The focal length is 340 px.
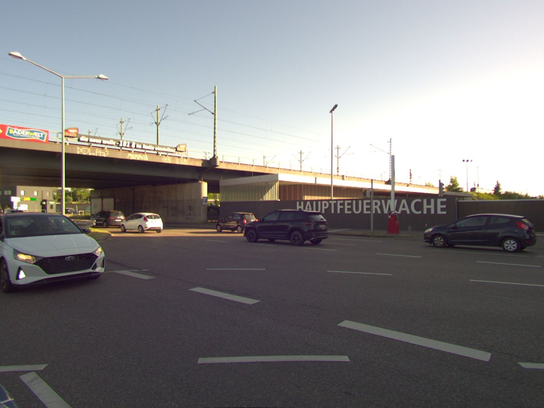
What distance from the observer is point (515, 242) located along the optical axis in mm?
13340

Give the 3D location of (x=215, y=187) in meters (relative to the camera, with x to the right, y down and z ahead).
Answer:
(-8.90, -2.57, 52.79)

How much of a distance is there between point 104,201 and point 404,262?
2028 inches

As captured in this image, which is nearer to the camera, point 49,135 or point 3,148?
point 3,148

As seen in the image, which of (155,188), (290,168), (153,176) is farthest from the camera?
(290,168)

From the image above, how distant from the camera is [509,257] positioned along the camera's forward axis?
11.9 m

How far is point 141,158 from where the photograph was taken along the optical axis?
3240 centimetres

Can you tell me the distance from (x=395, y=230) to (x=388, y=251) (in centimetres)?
900

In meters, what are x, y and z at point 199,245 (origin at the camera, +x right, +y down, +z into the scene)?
(-3.20, 1.80, 14.82)

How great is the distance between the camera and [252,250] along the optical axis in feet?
42.4

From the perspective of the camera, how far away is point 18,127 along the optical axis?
25.4 m

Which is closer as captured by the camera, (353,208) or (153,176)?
(353,208)

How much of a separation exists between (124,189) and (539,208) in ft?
152

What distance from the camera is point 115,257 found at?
34.8 feet

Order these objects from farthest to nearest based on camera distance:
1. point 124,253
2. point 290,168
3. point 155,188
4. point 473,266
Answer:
point 290,168 → point 155,188 → point 124,253 → point 473,266

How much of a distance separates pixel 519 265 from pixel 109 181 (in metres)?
41.6

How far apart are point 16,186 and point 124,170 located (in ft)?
83.7

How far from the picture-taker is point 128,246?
14.3m

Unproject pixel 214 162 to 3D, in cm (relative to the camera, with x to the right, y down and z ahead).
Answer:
(-650, -452, 3778)

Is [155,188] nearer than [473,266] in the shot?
No

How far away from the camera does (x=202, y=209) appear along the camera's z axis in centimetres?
3889

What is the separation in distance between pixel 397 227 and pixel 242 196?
1780 centimetres

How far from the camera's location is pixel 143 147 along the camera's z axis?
32.4 meters
